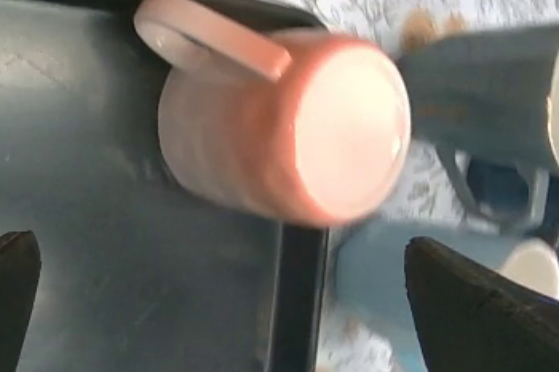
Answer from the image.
Bucketing x into two bins where bin 0 is the right half, which does the handle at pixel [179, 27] fall in, column 0 or column 1? -> Column 1.
If the handle were moved halfway toward the pink ceramic mug, would it then be left of the pink ceramic mug in the camera's view? -> Yes.
